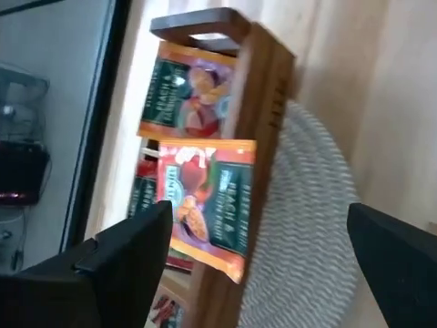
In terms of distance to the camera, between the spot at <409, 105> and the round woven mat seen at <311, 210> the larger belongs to the round woven mat seen at <311, 210>.
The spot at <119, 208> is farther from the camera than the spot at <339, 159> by 15 cm.
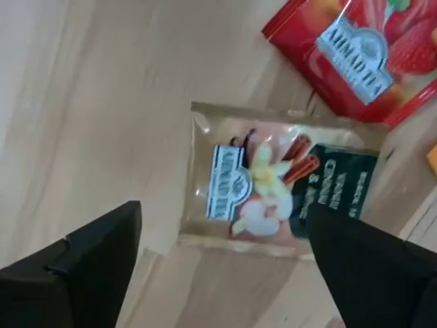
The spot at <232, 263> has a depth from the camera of 14 cm.
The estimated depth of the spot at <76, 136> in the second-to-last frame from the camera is 225 cm.
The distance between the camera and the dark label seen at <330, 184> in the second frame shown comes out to 12 cm.
